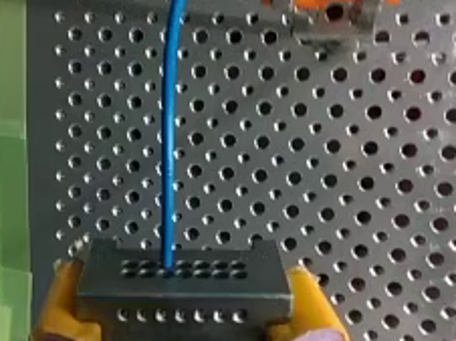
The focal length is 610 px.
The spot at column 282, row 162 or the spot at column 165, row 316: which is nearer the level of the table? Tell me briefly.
The one that's lower is the spot at column 282, row 162.
